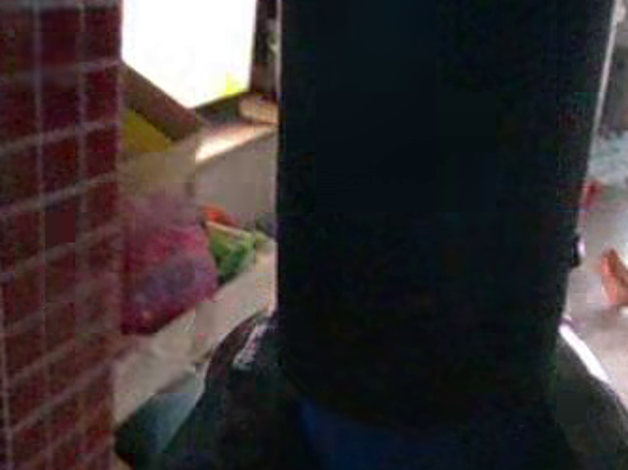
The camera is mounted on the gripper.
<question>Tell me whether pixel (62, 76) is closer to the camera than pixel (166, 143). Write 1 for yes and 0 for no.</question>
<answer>1</answer>
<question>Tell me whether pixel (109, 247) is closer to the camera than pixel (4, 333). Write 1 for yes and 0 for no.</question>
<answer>0</answer>
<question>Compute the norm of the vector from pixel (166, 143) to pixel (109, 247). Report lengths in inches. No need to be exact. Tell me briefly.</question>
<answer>As the crow flies, pixel (166, 143) to pixel (109, 247) is 20 inches.</answer>
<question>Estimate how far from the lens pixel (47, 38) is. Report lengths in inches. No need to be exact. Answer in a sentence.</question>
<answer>The estimated depth of pixel (47, 38) from the camera is 23 inches.</answer>
